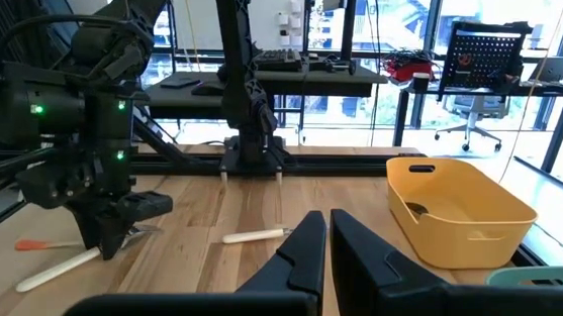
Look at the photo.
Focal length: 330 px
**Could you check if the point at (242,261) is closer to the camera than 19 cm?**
no

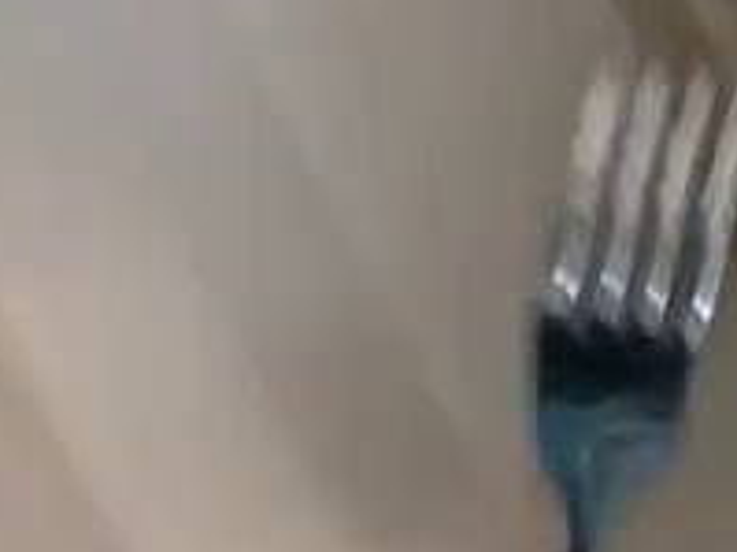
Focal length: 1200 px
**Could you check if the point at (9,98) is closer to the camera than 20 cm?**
yes

